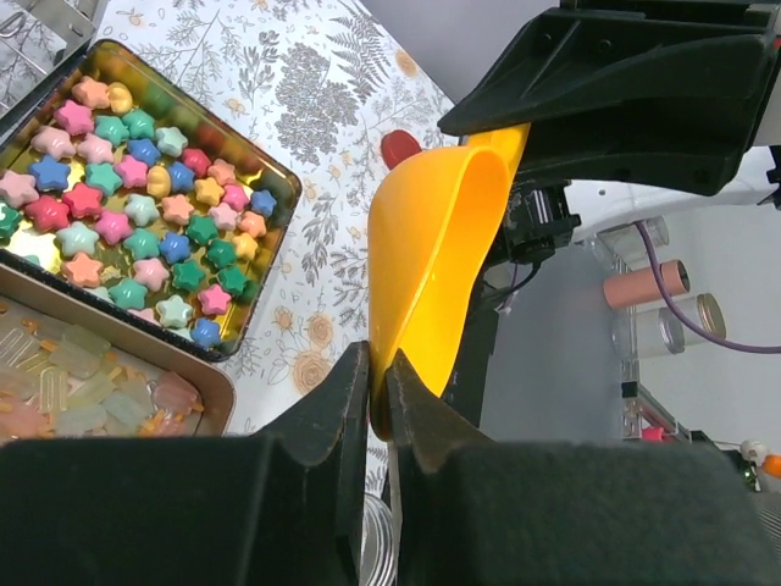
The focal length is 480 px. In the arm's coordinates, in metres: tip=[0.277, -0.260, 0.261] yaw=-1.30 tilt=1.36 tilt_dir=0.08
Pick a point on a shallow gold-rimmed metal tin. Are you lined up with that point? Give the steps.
Shallow gold-rimmed metal tin: pixel (110, 61)
Going straight down, the gripper lands at: (138, 432)
Gap right in the picture ≈ -0.081 m
Gap up in the picture ≈ 0.236 m
Picture right, in the arm's axes = (cos(yaw), sin(yaw)) = (cos(-1.30), sin(-1.30)) = (0.267, -0.964)
Picture up, in the arm's axes = (-sin(yaw), cos(yaw)) = (0.964, 0.267)
Move = gap right × picture right + gap up × picture up = -0.081 × (0.267, -0.964) + 0.236 × (0.964, 0.267) = (0.206, 0.141) m
Target = tip + move = (0.277, -0.260) + (0.206, 0.141) = (0.483, -0.119) m
Distance to move = √(0.206² + 0.141²) = 0.250 m
Lined up (within 0.02 m)? 0.250 ≥ 0.02, so no
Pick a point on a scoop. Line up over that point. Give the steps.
Scoop: pixel (437, 206)
Going straight down, the gripper lands at: (138, 432)
Gap right in the picture ≈ -0.001 m
Gap up in the picture ≈ 0.040 m
Picture right, in the arm's axes = (cos(yaw), sin(yaw)) = (cos(-1.30), sin(-1.30)) = (0.267, -0.964)
Picture up, in the arm's axes = (-sin(yaw), cos(yaw)) = (0.964, 0.267)
Move = gap right × picture right + gap up × picture up = -0.001 × (0.267, -0.964) + 0.040 × (0.964, 0.267) = (0.038, 0.012) m
Target = tip + move = (0.277, -0.260) + (0.038, 0.012) = (0.315, -0.248) m
Distance to move = √(0.038² + 0.012²) = 0.040 m
Already lined up (within 0.02 m)? 0.040 ≥ 0.02, so no
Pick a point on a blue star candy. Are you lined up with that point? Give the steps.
Blue star candy: pixel (50, 173)
Going straight down, the gripper lands at: (138, 432)
Gap right in the picture ≈ -0.091 m
Gap up in the picture ≈ 0.149 m
Picture right, in the arm's axes = (cos(yaw), sin(yaw)) = (cos(-1.30), sin(-1.30)) = (0.267, -0.964)
Picture up, in the arm's axes = (-sin(yaw), cos(yaw)) = (0.964, 0.267)
Move = gap right × picture right + gap up × picture up = -0.091 × (0.267, -0.964) + 0.149 × (0.964, 0.267) = (0.119, 0.128) m
Target = tip + move = (0.277, -0.260) + (0.119, 0.128) = (0.396, -0.132) m
Distance to move = √(0.119² + 0.128²) = 0.175 m
Lined up (within 0.02 m)? 0.175 ≥ 0.02, so no
